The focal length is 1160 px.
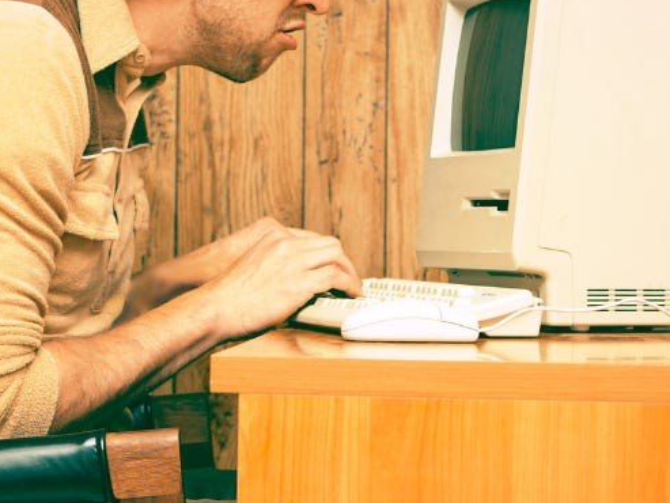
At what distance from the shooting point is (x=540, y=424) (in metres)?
0.90

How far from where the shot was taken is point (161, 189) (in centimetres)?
194

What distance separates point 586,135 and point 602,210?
8cm

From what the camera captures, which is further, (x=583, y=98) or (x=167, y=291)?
(x=167, y=291)

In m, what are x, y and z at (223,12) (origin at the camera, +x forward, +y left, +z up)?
(1.33, 0.13, 0.28)

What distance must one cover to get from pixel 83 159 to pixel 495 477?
528mm

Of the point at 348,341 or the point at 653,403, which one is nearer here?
the point at 653,403

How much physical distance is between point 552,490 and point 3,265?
49 cm

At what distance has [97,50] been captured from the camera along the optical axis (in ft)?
4.01

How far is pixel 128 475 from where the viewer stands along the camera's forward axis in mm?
915

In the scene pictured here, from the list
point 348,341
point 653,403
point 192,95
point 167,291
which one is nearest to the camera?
point 653,403

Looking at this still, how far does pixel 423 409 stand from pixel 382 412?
0.03m

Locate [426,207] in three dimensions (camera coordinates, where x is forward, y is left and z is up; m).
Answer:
(1.44, -0.11, 0.06)

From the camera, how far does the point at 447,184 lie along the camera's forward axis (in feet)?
4.52

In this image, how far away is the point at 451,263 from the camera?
1.34m

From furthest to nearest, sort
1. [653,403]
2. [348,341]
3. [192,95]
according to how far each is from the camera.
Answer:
[192,95]
[348,341]
[653,403]

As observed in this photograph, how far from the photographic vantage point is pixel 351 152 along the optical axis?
193 centimetres

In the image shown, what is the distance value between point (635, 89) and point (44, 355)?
67 centimetres

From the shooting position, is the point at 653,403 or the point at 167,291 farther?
the point at 167,291

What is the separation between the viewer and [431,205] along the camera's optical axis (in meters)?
1.42

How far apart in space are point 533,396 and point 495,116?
495 mm

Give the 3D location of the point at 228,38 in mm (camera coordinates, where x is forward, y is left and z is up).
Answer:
(1345, 124, 249)

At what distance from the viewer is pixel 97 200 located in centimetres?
118
